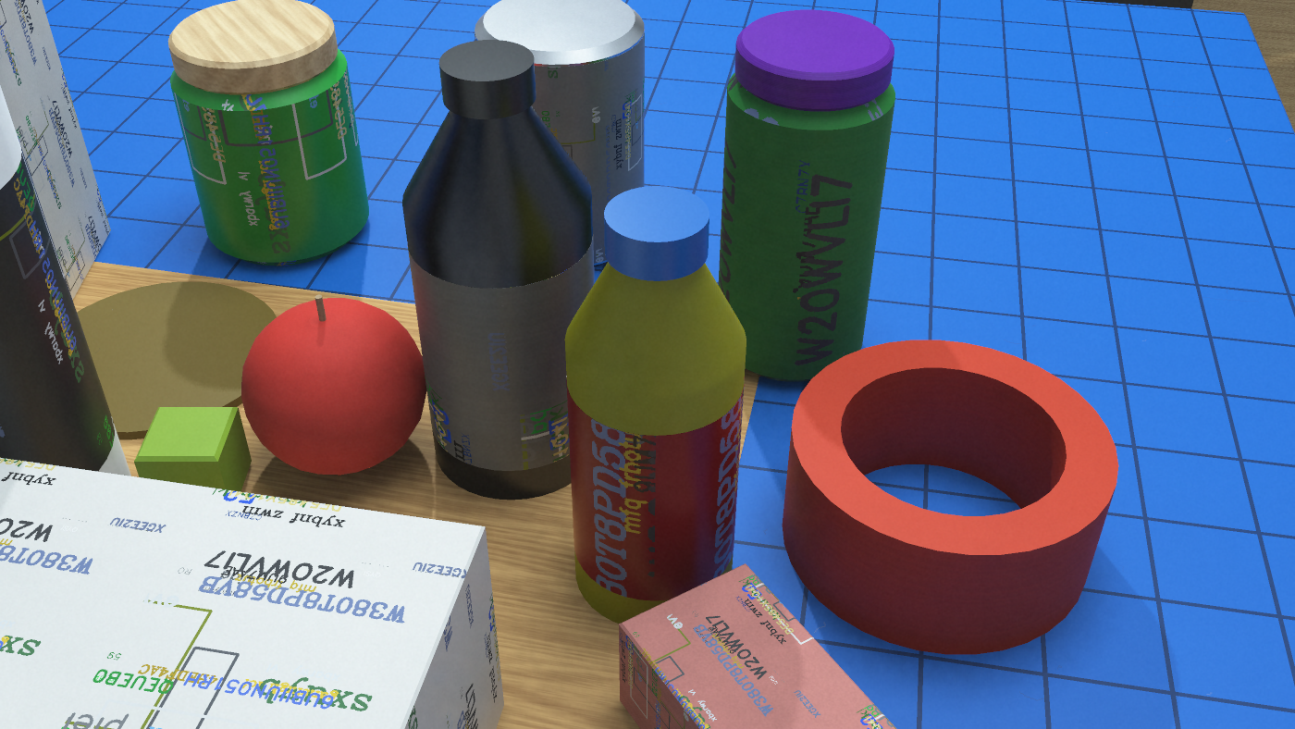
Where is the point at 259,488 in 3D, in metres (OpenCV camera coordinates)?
(-0.147, 0.047, 0.493)

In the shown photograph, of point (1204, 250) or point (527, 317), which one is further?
point (1204, 250)

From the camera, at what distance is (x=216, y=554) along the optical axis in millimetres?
355

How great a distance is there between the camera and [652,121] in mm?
722

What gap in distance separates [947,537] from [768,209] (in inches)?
5.79

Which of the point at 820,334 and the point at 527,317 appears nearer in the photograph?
the point at 527,317

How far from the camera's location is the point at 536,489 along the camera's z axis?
1.599ft

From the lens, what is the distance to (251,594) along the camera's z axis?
34.4 cm

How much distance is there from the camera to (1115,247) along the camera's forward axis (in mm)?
625

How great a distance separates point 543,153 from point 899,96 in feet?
1.245

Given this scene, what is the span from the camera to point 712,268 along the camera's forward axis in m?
0.609

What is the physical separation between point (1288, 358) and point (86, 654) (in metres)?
0.482

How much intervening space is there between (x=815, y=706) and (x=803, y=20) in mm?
256

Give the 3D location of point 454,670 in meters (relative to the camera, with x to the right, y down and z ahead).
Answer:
(-0.052, 0.082, 0.351)

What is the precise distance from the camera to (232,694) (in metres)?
0.319

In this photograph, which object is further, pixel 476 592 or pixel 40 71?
pixel 40 71

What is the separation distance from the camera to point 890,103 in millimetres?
478
